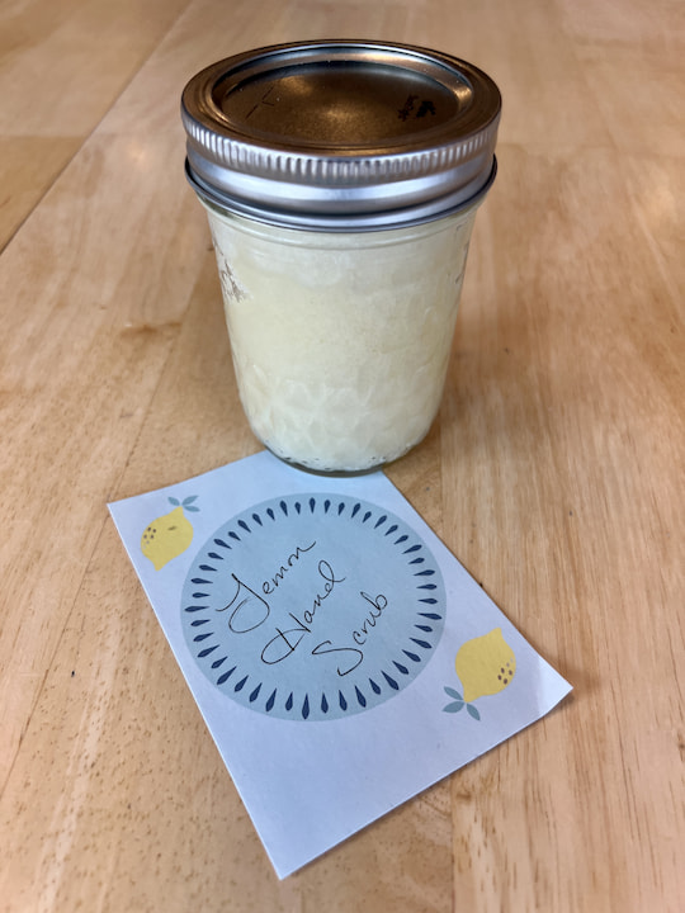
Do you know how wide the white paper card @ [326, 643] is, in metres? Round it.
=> about 0.08 m
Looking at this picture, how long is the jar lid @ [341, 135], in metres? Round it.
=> about 0.07 m
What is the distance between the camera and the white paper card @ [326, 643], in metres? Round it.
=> about 0.24 m
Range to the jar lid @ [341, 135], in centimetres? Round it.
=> about 22 cm
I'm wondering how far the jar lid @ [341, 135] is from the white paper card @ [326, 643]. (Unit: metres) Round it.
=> about 0.13 m
